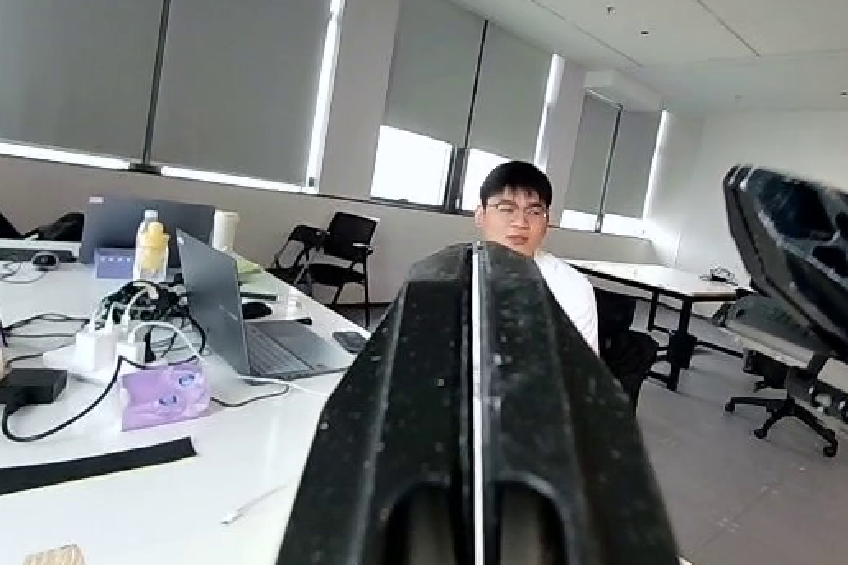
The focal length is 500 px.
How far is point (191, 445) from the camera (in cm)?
69.7
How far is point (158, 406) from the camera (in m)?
0.735
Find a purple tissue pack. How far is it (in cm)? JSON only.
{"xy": [173, 393], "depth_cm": 75.3}
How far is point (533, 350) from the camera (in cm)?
6.2
